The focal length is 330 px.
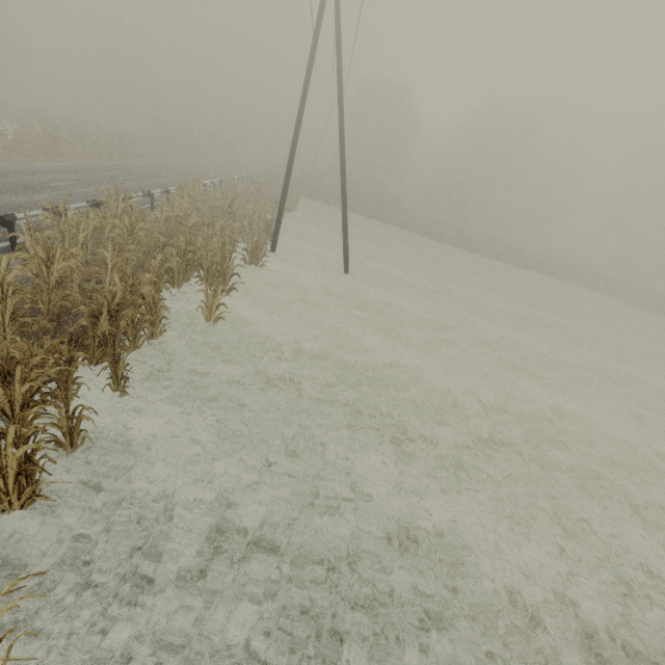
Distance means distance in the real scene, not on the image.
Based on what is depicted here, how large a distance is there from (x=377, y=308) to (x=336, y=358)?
540 cm

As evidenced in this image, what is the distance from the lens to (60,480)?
468cm

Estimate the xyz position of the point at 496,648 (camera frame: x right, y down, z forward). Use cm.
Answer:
(215, 415, 436)

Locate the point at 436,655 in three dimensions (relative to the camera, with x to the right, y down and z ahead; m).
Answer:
(1.29, 4.00, 4.12)

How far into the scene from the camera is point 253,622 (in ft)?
12.8

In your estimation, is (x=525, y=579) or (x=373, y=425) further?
(x=373, y=425)

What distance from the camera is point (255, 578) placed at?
4305mm

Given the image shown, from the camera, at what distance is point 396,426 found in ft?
25.6

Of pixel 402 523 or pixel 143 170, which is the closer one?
pixel 402 523

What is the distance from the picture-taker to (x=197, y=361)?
310 inches

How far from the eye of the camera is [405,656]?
4.03 metres

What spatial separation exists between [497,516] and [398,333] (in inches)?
286

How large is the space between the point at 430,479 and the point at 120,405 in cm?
609

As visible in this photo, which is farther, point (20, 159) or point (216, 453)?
point (20, 159)

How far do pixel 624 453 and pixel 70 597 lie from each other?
12563 mm

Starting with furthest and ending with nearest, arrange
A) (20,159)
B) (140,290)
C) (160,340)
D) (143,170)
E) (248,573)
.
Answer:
(143,170)
(20,159)
(160,340)
(140,290)
(248,573)

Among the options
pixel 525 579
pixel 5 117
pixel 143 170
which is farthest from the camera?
pixel 5 117

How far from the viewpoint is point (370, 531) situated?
5.31m
